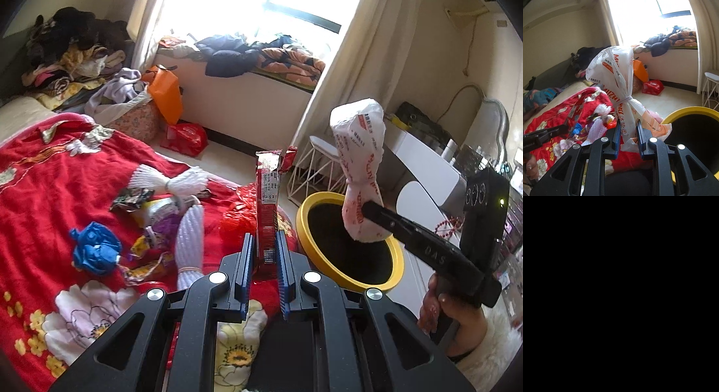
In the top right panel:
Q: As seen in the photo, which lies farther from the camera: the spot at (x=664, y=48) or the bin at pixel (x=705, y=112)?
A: It's the spot at (x=664, y=48).
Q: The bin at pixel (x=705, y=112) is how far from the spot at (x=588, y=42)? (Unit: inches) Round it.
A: I get 110 in.
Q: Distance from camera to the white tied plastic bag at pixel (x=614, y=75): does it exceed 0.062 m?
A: yes
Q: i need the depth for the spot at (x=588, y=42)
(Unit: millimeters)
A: Around 2158 mm.
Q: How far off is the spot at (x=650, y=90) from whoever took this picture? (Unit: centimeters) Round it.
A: 143 cm, roughly.
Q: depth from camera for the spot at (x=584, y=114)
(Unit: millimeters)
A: About 450 mm.
